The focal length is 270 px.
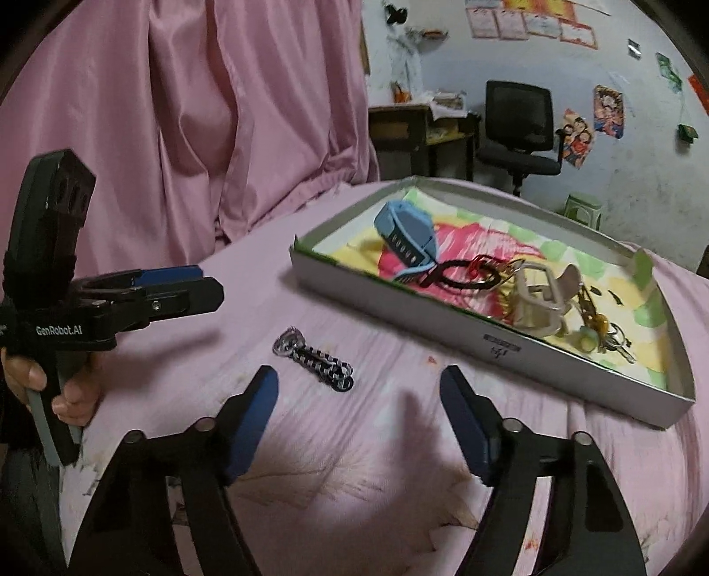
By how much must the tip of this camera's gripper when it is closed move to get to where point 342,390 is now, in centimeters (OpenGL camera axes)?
(-0.8, -1.3, -1.1)

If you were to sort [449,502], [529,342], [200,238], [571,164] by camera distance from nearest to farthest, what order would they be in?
[449,502]
[529,342]
[200,238]
[571,164]

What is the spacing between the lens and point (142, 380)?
139 mm

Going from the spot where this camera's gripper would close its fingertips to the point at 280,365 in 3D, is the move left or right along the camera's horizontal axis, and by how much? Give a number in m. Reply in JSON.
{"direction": "left", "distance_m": 0.046}

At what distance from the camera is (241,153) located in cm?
47.2

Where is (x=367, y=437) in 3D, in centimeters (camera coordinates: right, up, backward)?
(0.5, -6.6, -11.8)

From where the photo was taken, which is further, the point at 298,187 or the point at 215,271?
the point at 298,187

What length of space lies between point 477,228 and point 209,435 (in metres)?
0.319

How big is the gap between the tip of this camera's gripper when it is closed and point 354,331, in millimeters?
52

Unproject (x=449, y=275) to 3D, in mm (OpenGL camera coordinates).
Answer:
(80, 20, -223)

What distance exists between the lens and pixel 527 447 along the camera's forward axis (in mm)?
58

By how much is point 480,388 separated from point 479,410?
0.225ft

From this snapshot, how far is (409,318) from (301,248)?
3.62 inches

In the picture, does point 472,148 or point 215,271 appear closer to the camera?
point 215,271

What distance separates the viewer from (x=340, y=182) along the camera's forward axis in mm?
760

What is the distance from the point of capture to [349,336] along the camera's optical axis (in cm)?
17.5

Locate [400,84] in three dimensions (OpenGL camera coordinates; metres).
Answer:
(0.263, 1.279, -1.236)

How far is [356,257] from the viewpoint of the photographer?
0.819ft

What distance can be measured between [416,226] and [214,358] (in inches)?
7.41

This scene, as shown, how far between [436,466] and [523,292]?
4.76 inches

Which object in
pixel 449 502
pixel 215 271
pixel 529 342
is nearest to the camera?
pixel 449 502

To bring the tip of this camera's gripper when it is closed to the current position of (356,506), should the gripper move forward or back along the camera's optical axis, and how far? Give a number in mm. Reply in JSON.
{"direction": "back", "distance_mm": 38}

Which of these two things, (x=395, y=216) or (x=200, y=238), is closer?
(x=395, y=216)

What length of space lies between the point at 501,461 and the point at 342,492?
7.0cm

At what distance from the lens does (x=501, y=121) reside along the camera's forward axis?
1.236m

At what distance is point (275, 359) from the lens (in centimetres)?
15.9

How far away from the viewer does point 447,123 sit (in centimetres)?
108.7
